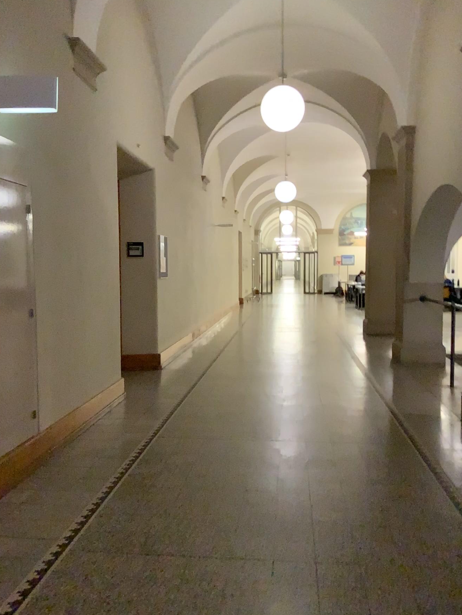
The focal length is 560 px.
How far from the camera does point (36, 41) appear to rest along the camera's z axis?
3947 millimetres

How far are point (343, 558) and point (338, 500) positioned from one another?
25.4 inches

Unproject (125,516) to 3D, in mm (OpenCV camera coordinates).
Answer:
(-579, 1148, 3085)

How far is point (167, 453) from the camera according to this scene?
408 cm

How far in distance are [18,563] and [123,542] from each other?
0.49 m

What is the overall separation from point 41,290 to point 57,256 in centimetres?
46

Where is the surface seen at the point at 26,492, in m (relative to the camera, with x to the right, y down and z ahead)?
(-1.26, 1.14, 3.44)

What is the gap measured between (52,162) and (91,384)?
6.42 feet

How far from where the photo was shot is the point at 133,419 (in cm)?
495

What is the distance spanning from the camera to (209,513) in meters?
3.12

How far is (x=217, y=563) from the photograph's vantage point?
2602mm

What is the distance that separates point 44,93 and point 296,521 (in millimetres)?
2847

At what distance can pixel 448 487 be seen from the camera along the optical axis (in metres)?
3.46

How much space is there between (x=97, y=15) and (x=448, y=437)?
461 centimetres

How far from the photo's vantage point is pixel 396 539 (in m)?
2.82

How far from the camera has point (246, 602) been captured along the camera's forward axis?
7.57 feet

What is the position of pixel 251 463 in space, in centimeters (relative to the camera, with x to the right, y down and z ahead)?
(14, 108, 388)

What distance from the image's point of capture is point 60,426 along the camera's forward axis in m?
4.32
